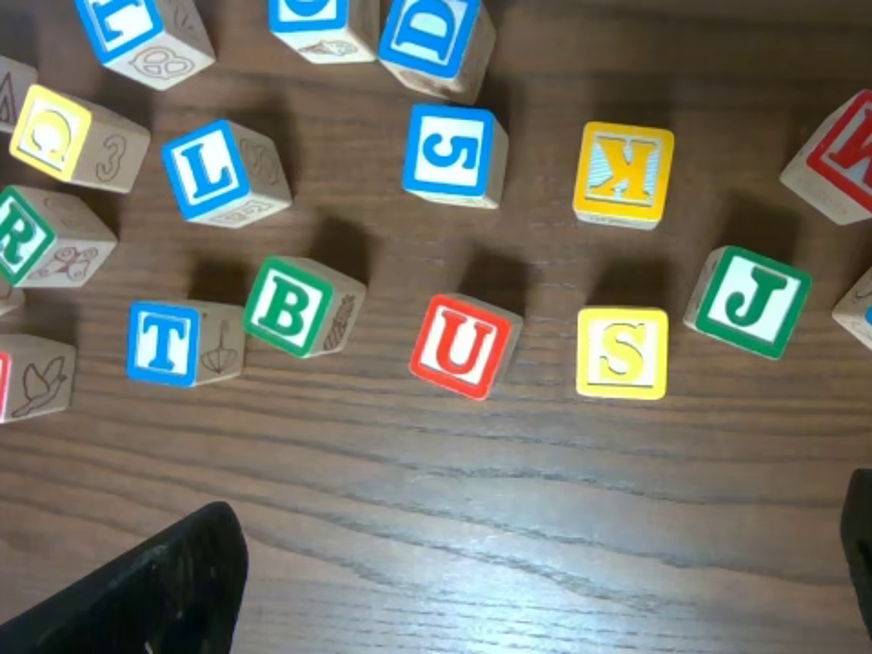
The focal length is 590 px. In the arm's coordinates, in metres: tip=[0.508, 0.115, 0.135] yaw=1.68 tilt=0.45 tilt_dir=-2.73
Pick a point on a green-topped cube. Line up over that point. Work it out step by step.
Green-topped cube: pixel (751, 293)
Where the gripper would land: (577, 413)
Offset right in the image ≈ 0.057 m
Offset up in the image ≈ 0.045 m
Image right, in the arm's axes = (cos(yaw), sin(yaw)) = (cos(1.68), sin(1.68)) = (-0.109, 0.994)
Image up, in the arm's axes = (-sin(yaw), cos(yaw)) = (-0.994, -0.109)
Move = offset right · image right + offset up · image up = 0.057 · (-0.109, 0.994) + 0.045 · (-0.994, -0.109) = (-0.051, 0.052) m
Target = tip + move = (0.508, 0.115) + (-0.051, 0.052) = (0.457, 0.167) m
Length of the move = √((-0.051)² + 0.052²) = 0.073 m
Lined up before the move (within 0.02 m)? 0.073 ≥ 0.02, so no
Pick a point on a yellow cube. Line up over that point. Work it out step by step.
Yellow cube: pixel (622, 371)
Where the gripper would land: (577, 413)
Offset right in the image ≈ 0.016 m
Offset up in the image ≈ 0.019 m
Image right, in the arm's axes = (cos(yaw), sin(yaw)) = (cos(1.68), sin(1.68)) = (-0.109, 0.994)
Image up, in the arm's axes = (-sin(yaw), cos(yaw)) = (-0.994, -0.109)
Move = offset right · image right + offset up · image up = 0.016 · (-0.109, 0.994) + 0.019 · (-0.994, -0.109) = (-0.021, 0.014) m
Target = tip + move = (0.508, 0.115) + (-0.021, 0.014) = (0.487, 0.129) m
Length of the move = √((-0.021)² + 0.014²) = 0.025 m
Lined up before the move (within 0.02 m)? 0.025 ≥ 0.02, so no
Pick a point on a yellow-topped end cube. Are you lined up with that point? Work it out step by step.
Yellow-topped end cube: pixel (51, 128)
Where the gripper would land: (577, 413)
Offset right in the image ≈ -0.202 m
Offset up in the image ≈ 0.110 m
Image right, in the arm's axes = (cos(yaw), sin(yaw)) = (cos(1.68), sin(1.68)) = (-0.109, 0.994)
Image up, in the arm's axes = (-sin(yaw), cos(yaw)) = (-0.994, -0.109)
Move = offset right · image right + offset up · image up = -0.202 · (-0.109, 0.994) + 0.110 · (-0.994, -0.109) = (-0.087, -0.213) m
Target = tip + move = (0.508, 0.115) + (-0.087, -0.213) = (0.421, -0.098) m
Length of the move = √((-0.087)² + (-0.213)²) = 0.230 m
Lined up (within 0.02 m)? 0.230 ≥ 0.02, so no
